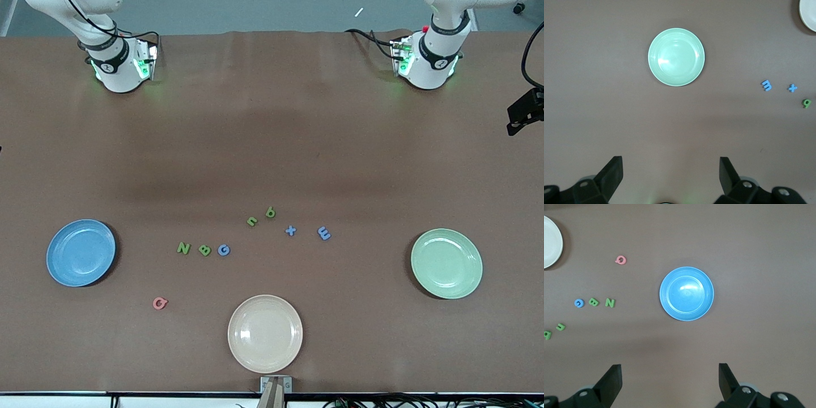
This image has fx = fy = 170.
what is distance of the spot at pixel (733, 218) to the camera
(A) 1.140 meters (B) 2.130 meters (C) 0.610 meters
C
what is distance of the spot at pixel (675, 213) to the camera
(A) 0.408 meters (B) 0.608 meters
B
what is distance of the bare blue plate located at (687, 293) to the camera
(A) 1.990 meters (B) 0.346 meters (C) 1.111 meters (D) 0.620 meters
D
what is distance of the spot at pixel (676, 332) to the camera
(A) 0.348 meters (B) 1.145 meters (C) 0.631 meters
C
what is distance of the spot at pixel (641, 292) to the camera
(A) 0.623 meters (B) 1.688 meters (C) 1.026 meters
A
what is distance of the spot at pixel (764, 352) to the camera
(A) 2.921 meters (B) 0.638 meters (C) 1.365 meters
B
distance from camera to the spot at pixel (638, 359)?
(A) 0.634 meters (B) 1.113 meters
A
Find the distance between the spot at pixel (758, 220) and the camera.
(A) 2.597 meters (B) 1.259 meters (C) 0.611 meters (D) 0.296 meters
C
